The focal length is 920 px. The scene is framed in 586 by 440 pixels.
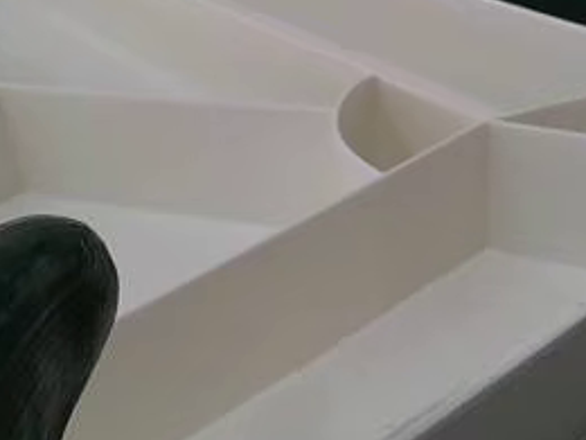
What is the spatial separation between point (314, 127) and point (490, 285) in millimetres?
51

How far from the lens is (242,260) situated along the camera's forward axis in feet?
0.537

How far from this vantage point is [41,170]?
0.797 ft

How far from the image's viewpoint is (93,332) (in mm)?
95

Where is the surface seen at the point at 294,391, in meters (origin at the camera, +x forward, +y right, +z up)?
(0.180, 0.000, -0.033)

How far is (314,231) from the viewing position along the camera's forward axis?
173 millimetres

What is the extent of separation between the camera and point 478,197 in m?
0.198

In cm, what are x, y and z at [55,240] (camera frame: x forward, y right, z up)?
(8.9, -2.3, -0.2)

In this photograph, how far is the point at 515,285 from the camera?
0.196 metres

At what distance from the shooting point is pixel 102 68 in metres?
0.304

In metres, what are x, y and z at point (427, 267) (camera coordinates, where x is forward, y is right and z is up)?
(0.197, 0.029, -0.010)

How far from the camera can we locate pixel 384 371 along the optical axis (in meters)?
0.181

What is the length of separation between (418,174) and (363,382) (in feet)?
0.138

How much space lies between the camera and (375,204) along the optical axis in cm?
18.0
